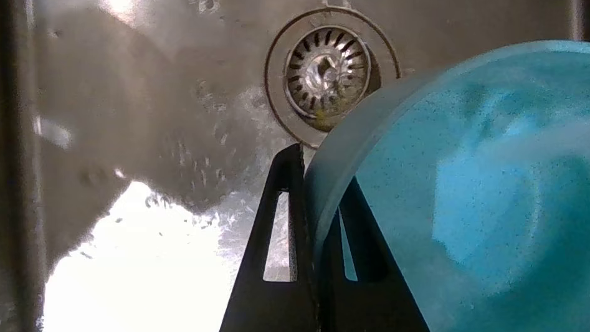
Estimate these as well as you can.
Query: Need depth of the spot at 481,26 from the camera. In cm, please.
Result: 35.1
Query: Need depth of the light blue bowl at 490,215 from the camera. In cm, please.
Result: 15.4
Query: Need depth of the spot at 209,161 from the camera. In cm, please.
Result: 28.0
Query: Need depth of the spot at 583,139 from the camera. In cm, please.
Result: 13.5
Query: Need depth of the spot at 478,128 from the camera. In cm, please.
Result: 14.1
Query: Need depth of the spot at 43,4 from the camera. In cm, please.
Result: 24.1
